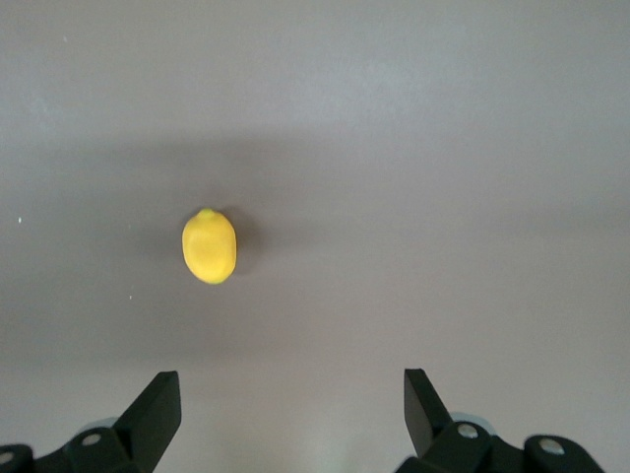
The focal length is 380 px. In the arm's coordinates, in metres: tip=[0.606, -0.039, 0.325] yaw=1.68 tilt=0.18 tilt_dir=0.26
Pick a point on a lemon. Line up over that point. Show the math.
Lemon: at (209, 236)
Going straight down, the gripper lands at: (298, 210)
Gap right in the picture: about -0.099 m
Gap up in the picture: about -0.015 m
Picture right, in the arm's axes = (cos(yaw), sin(yaw)) = (cos(1.68), sin(1.68)) = (-0.109, 0.994)
Picture up, in the arm's axes = (-sin(yaw), cos(yaw)) = (-0.994, -0.109)
Move = gap right * picture right + gap up * picture up = -0.099 * (-0.109, 0.994) + (-0.015) * (-0.994, -0.109) = (0.026, -0.097) m
Target = tip + move = (0.606, -0.039) + (0.026, -0.097) = (0.632, -0.136) m
Length of the move = sqrt(0.026^2 + (-0.097)^2) = 0.100 m
Lined up already (within 0.02 m)? 0.100 >= 0.02, so no
